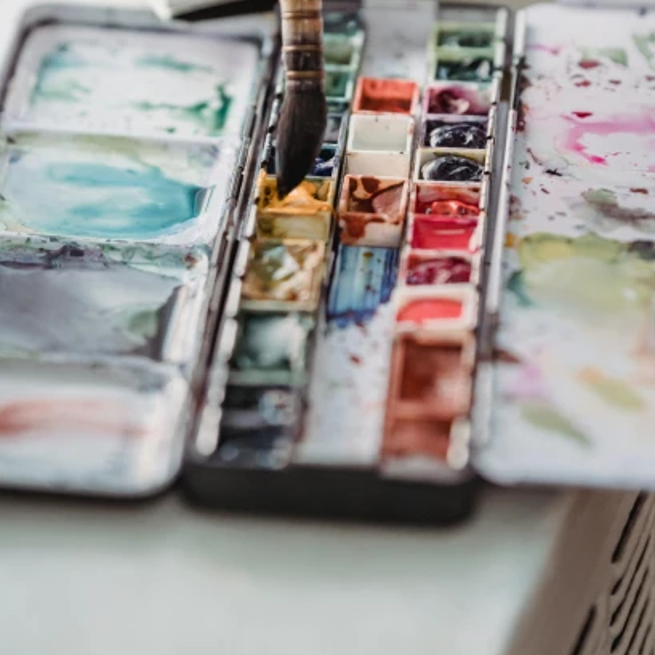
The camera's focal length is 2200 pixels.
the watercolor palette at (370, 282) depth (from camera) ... 27.0 inches
